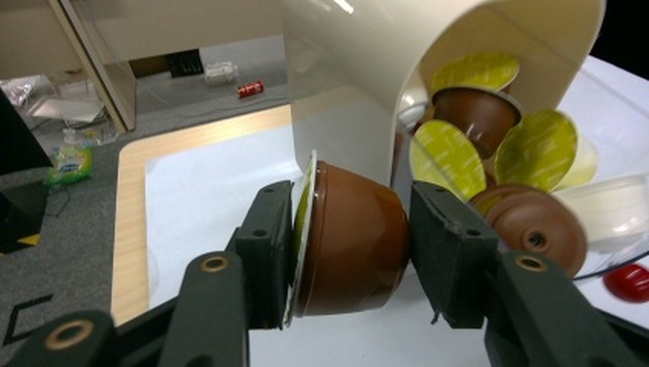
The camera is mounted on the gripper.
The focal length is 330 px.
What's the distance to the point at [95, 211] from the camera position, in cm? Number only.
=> 119.2
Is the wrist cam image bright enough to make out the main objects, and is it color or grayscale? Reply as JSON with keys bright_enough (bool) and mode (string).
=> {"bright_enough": true, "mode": "color"}
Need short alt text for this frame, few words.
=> Robot gripper holding a brown capsule
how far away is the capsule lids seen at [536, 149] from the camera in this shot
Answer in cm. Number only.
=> 18.6
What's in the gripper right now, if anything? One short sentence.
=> The gripper is holding a brown capsule with a lid.
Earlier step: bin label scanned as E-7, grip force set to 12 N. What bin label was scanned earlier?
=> Bin label E-7
